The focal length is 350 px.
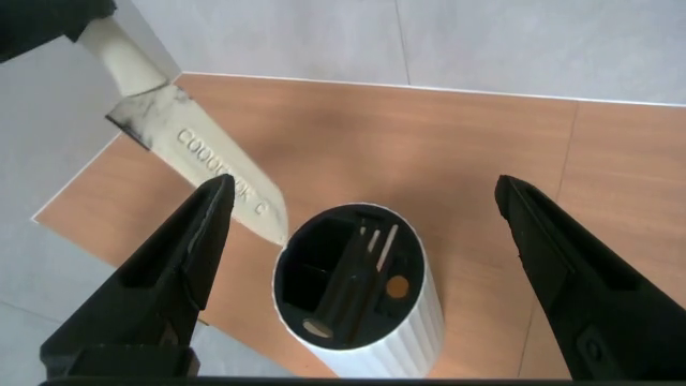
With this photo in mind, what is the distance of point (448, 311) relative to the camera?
1.553 feet

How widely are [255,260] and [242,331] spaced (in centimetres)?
12.3

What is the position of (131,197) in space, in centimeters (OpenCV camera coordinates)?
(-50.0, 1.1, 83.0)

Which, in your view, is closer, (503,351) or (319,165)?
(503,351)

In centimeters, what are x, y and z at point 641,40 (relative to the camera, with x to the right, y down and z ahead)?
(46.6, -23.8, 54.0)

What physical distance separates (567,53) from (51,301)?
1.409 meters

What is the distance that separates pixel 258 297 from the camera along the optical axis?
56.0 cm

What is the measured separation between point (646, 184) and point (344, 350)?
522mm

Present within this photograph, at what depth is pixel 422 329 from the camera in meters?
0.323

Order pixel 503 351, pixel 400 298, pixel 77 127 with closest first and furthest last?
pixel 400 298, pixel 503 351, pixel 77 127

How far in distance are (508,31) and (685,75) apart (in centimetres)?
27.7

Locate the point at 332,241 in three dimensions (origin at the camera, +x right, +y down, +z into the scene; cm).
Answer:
(-0.9, 4.8, 34.8)

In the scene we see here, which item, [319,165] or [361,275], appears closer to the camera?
[361,275]

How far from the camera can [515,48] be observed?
0.637m

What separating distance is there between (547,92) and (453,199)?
310mm

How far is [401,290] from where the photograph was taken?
0.296m

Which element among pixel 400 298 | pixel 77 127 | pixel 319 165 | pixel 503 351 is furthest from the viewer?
pixel 77 127

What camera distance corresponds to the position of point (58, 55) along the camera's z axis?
2.907ft

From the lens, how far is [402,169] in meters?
0.652

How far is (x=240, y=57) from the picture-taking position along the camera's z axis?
39.24 inches

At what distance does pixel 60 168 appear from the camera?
0.948m

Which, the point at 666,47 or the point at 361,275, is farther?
the point at 666,47

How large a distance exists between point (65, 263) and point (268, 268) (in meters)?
0.804
